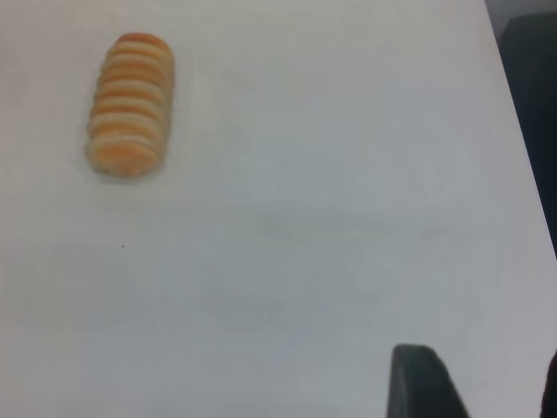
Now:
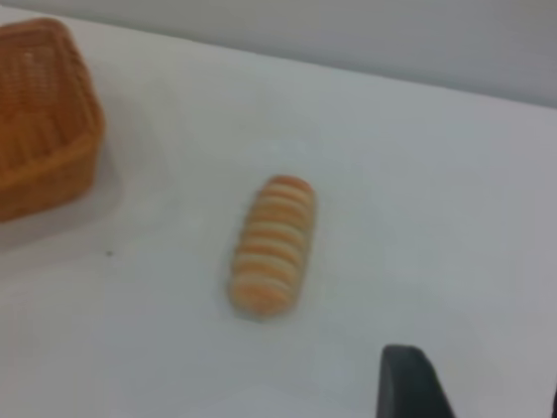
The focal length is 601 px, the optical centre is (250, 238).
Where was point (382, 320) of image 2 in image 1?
[252, 168]
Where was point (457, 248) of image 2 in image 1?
[318, 93]
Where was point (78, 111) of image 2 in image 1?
out of view
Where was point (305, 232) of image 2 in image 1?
[164, 88]
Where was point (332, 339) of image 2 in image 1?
[205, 192]
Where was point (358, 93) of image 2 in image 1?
out of view
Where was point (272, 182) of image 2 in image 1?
[122, 40]
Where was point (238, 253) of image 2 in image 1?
[94, 115]
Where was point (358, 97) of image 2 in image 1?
out of view
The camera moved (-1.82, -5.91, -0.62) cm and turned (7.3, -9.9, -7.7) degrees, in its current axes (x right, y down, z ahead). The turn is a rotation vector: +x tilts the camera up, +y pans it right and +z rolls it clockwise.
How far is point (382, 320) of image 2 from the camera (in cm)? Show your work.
Same point in image 1: (252, 168)
Lens distortion: small
Without the rotation = (252, 168) rotated by (-7.3, 9.9, 7.7) degrees = (361, 252)
Disparity in y = 252 - 320 = -68 px
Pixels from centre = 252 - 238 = 14 px
Depth = (focal length · move down - pixels from centre · move ahead) / disparity = (601 · (-5.91) - 14 · (-0.62)) / (-68) = (-3551.91 - (-8.68)) / (-68) = -3543.23 / (-68) = 52.1 cm
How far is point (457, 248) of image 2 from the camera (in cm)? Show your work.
Same point in image 1: (318, 93)
Lens distortion: small
Without the rotation = (318, 93) rotated by (-7.3, 9.9, 7.7) degrees = (438, 186)
Disparity in y = 186 - 248 = -62 px
Pixels from centre = 186 - 238 = -52 px
Depth = (focal length · move down - pixels from centre · move ahead) / disparity = (601 · (-5.91) - (-52) · (-0.62)) / (-62) = (-3551.91 - 32.24) / (-62) = -3584.15 / (-62) = 57.8 cm
